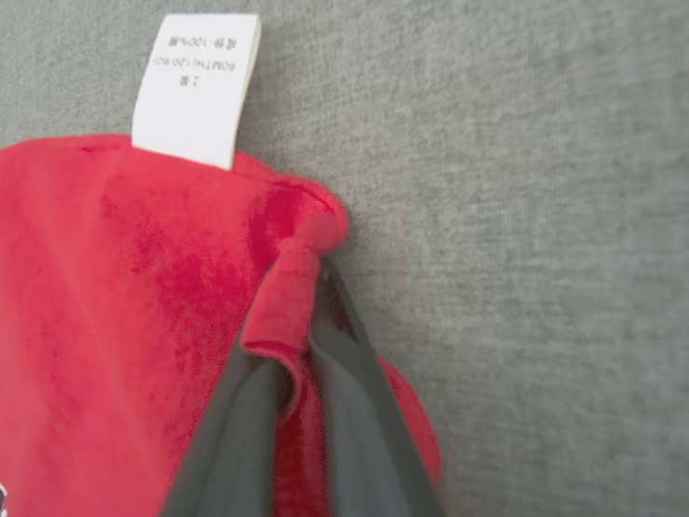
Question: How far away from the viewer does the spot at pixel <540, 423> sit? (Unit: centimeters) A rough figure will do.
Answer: 8

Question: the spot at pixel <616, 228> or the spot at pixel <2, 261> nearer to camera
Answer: spot at pixel <616, 228>

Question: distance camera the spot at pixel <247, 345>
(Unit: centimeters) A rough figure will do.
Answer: 8

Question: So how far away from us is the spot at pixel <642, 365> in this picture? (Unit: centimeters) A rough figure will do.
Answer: 7

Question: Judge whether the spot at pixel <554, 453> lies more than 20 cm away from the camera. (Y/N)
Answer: N.

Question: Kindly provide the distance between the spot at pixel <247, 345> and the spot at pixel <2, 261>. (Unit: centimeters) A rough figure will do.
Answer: 12

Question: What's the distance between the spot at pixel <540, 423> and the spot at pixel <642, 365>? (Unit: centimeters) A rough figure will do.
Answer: 2

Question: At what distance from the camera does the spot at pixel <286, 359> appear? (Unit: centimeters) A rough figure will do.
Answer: 7

